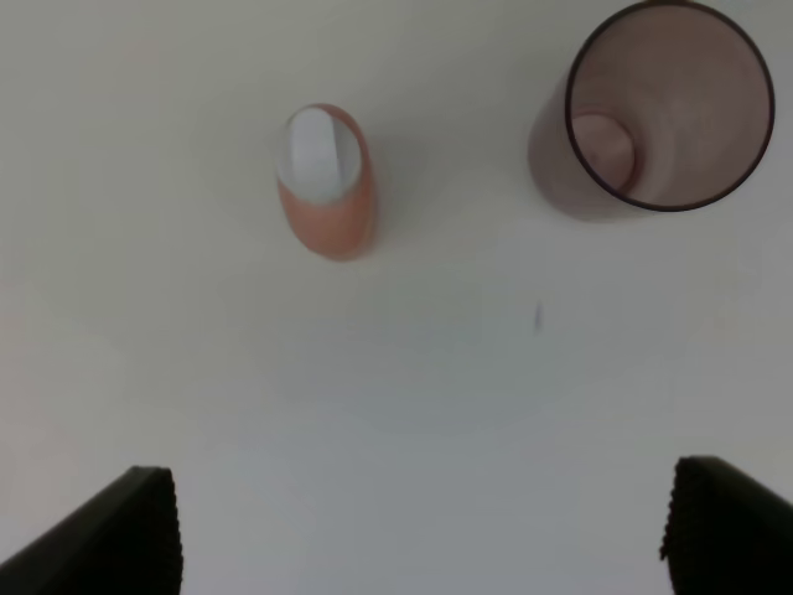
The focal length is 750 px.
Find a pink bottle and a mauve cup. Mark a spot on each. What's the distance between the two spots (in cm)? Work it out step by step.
Pink bottle: at (326, 182), depth: about 23.9 cm
Mauve cup: at (657, 123), depth: about 32.2 cm
Difference in the image plane: about 13.8 cm
Depth difference = 32.2 - 23.9 = 8.3 cm
Distance = sqrt(difference in the image plane^2 + depth difference^2) = sqrt(13.8^2 + 8.3^2) = 16.1 cm
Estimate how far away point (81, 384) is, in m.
0.350
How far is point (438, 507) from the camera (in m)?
0.351
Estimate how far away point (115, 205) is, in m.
0.349
